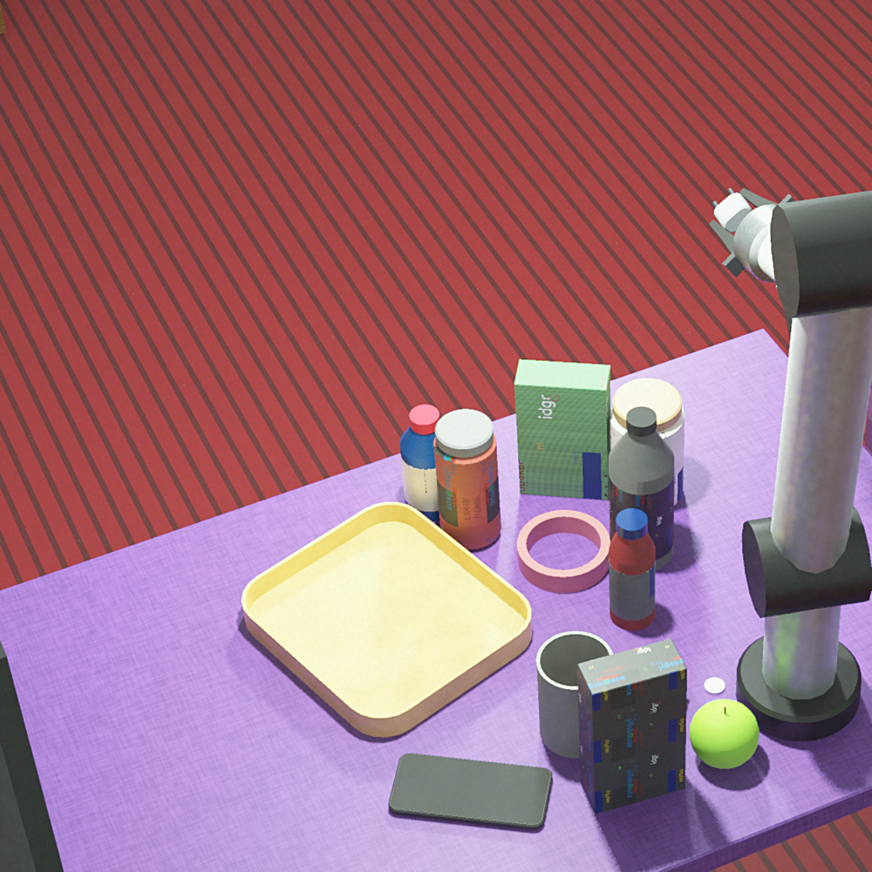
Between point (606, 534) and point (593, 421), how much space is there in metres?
0.115

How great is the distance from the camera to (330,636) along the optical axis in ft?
8.034

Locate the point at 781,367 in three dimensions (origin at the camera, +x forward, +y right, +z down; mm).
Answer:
(2705, 379, -75)

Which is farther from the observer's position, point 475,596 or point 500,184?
point 500,184

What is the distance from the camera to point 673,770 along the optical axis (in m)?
2.264

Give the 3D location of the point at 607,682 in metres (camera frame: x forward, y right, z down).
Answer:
(2.167, 0.150, 0.216)

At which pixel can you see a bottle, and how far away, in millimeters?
(643, 480), 2404 millimeters

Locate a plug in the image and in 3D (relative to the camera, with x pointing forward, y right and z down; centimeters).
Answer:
(732, 211), at (232.4, 27.9, -21.1)

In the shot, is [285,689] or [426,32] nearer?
[285,689]

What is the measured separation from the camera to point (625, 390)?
8.204 ft

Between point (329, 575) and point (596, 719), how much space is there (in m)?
0.427

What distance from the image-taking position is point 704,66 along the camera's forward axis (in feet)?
14.806

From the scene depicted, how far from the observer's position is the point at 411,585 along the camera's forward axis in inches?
98.18

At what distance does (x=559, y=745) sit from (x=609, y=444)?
36.4 cm

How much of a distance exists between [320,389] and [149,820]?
1.690m

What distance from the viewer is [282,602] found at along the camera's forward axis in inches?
97.93

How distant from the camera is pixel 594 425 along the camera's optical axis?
2.500 meters

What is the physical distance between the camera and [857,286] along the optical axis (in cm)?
189.3

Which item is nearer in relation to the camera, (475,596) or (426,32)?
(475,596)
